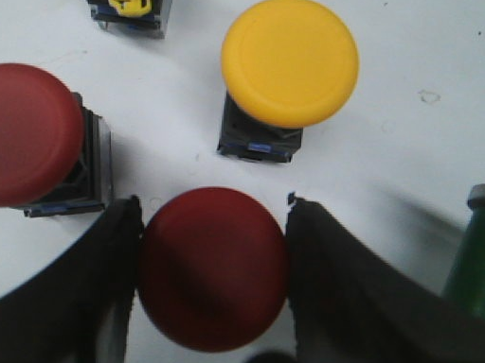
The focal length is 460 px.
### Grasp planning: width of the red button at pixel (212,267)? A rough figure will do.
~0.04 m.

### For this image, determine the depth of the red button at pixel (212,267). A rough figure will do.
~0.11 m.

